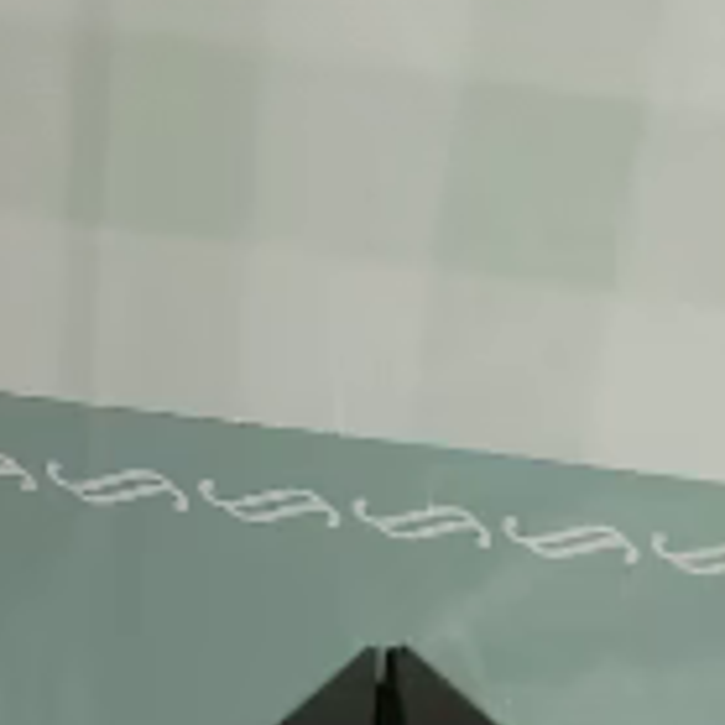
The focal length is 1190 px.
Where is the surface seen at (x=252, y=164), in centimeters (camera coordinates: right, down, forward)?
(-2.4, -4.4, 26.8)

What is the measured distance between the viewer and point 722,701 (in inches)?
12.13

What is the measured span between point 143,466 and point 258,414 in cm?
3.1

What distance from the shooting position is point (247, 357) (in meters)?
0.281

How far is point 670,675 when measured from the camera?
306 millimetres

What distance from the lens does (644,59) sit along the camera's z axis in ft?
0.862

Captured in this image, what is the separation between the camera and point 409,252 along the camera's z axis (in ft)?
0.901

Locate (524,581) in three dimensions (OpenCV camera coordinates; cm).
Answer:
(4.1, 5.5, 29.9)

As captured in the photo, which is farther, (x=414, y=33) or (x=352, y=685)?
(x=414, y=33)

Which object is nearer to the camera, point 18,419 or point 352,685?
point 352,685

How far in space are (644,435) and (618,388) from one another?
1.4cm

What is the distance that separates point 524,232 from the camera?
274 millimetres

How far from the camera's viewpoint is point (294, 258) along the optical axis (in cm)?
27.4

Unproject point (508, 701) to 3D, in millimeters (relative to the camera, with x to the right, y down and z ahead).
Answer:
(38, 89, 308)

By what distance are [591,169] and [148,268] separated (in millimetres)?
102

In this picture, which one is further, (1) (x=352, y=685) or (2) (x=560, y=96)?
(2) (x=560, y=96)

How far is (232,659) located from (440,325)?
102 millimetres

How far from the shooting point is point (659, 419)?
0.943 ft

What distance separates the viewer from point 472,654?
304mm

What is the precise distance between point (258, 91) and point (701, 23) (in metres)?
0.096

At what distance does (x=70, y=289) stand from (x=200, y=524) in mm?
65
